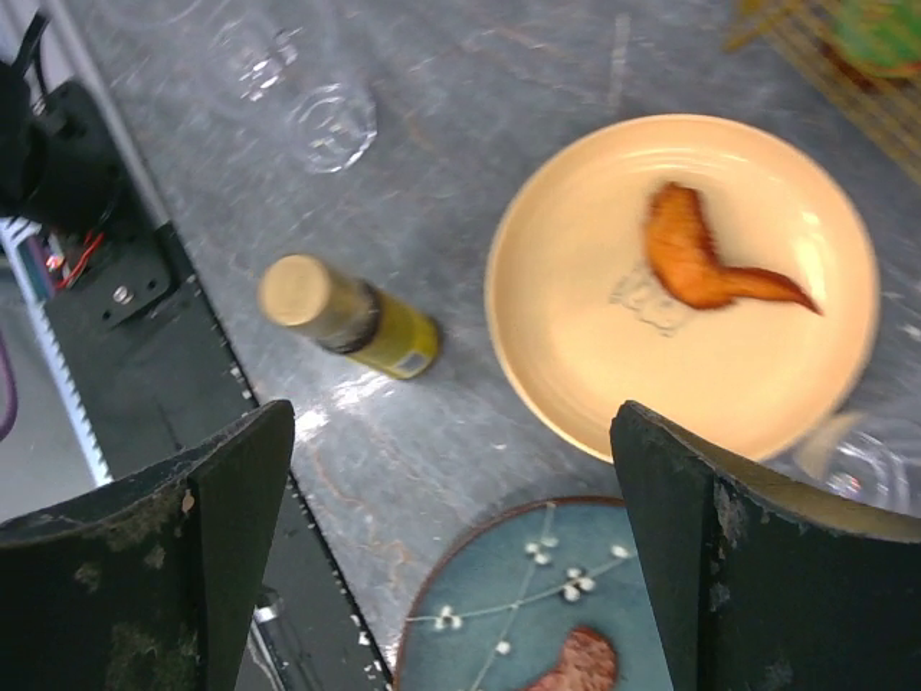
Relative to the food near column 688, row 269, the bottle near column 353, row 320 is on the left in the image.
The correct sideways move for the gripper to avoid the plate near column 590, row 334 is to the left.
